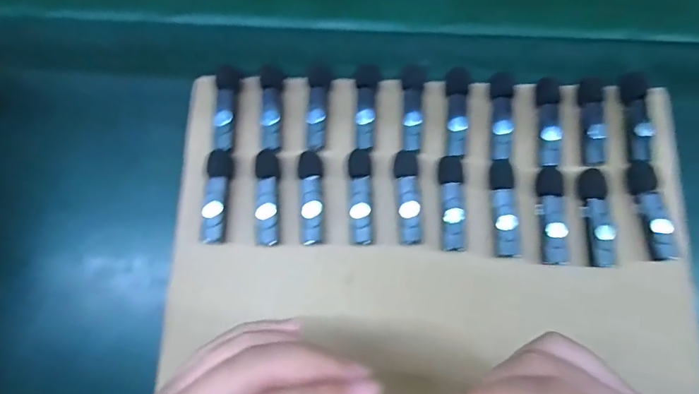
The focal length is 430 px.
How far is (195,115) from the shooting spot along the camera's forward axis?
0.32 metres

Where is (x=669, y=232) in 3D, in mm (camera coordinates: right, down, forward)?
(204, 23, 271)

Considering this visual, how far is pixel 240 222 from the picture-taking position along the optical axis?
299 mm

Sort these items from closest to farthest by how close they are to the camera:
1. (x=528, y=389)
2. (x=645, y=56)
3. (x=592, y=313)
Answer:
(x=528, y=389) → (x=592, y=313) → (x=645, y=56)

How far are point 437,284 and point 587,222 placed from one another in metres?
0.11

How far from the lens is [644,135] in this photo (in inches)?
11.40

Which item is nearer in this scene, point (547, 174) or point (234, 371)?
point (234, 371)

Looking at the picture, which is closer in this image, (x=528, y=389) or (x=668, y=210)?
(x=528, y=389)

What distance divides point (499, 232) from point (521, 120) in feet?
0.27

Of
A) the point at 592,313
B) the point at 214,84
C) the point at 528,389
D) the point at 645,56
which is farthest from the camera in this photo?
the point at 645,56

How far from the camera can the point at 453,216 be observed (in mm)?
283

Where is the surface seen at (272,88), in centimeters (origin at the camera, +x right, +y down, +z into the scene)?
(-5.6, -7.9, 31.4)

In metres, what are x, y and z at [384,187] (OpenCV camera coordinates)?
(0.025, -0.007, 0.303)

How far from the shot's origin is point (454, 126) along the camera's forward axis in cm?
29.7

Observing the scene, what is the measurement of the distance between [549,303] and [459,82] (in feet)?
0.53

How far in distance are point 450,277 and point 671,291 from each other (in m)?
0.14

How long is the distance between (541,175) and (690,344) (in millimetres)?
139

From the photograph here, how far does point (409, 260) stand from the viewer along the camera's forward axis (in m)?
0.29

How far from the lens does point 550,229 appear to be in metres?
0.28

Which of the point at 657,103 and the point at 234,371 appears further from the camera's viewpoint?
the point at 657,103

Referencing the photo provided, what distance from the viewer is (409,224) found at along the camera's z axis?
0.28m

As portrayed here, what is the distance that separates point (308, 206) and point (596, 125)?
0.20 metres

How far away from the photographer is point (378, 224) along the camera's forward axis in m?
0.30
